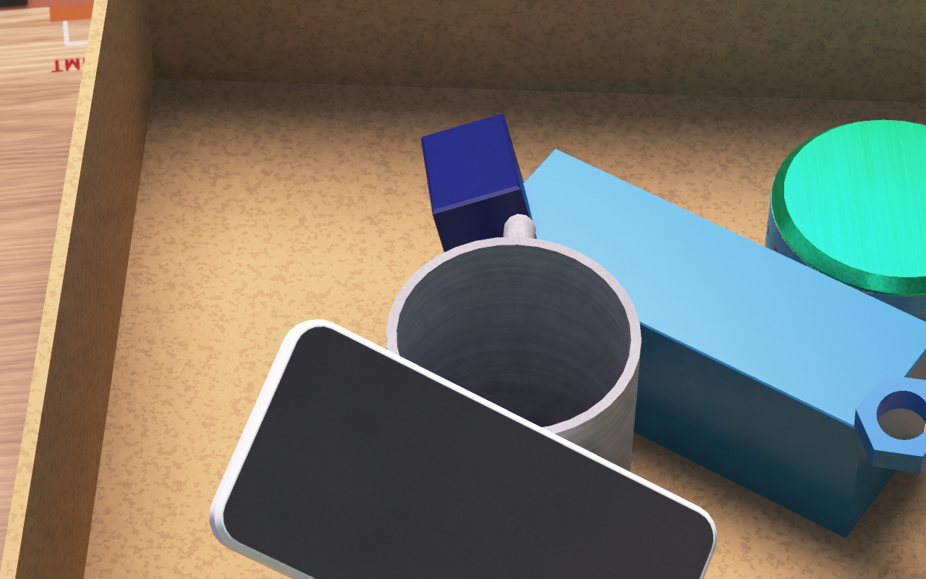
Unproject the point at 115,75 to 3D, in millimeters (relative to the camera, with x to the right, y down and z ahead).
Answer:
(-116, -71, 1047)

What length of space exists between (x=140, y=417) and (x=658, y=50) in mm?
243

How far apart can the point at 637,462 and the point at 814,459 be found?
0.217 feet

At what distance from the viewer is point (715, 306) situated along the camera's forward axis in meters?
1.018

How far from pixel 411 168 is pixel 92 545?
203 mm

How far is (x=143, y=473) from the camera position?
40.73 inches

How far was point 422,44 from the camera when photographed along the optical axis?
1.151 m

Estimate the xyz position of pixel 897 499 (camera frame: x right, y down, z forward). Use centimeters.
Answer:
(14.3, 6.9, 103.2)

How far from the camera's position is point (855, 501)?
3.313 feet

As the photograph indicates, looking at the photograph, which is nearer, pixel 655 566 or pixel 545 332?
pixel 655 566

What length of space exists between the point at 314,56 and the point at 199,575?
23.5 cm

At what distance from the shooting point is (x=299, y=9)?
3.740 ft

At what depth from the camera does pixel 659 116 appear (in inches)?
45.56

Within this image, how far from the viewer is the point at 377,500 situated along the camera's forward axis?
0.864 meters

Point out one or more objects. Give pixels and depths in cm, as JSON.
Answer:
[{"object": "phone", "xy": [431, 482], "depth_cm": 87.0}, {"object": "block", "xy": [473, 181], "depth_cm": 101.0}]

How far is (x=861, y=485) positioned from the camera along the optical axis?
100.8cm

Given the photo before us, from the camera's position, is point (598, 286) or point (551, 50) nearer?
point (598, 286)

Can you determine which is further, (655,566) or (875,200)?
(875,200)
